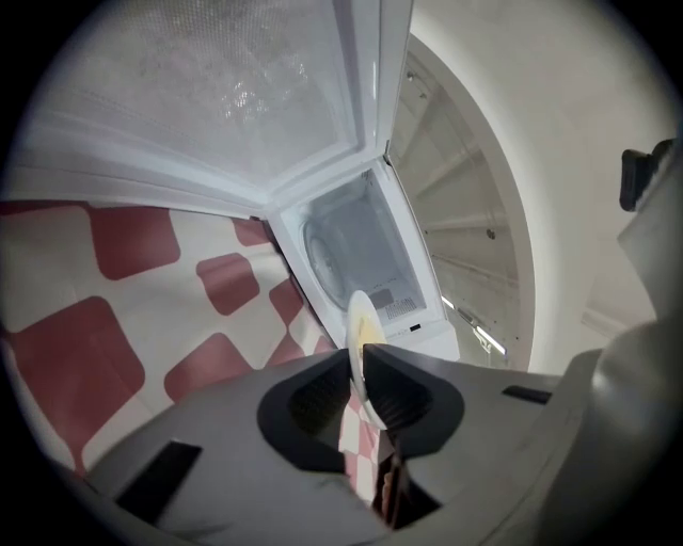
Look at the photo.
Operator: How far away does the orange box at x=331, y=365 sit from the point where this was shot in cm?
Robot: no orange box in this image
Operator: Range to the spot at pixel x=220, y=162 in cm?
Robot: 10.4cm
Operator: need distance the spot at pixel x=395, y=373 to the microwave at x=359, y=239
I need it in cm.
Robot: 46.4cm
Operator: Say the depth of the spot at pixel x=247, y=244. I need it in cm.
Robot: 22.0cm
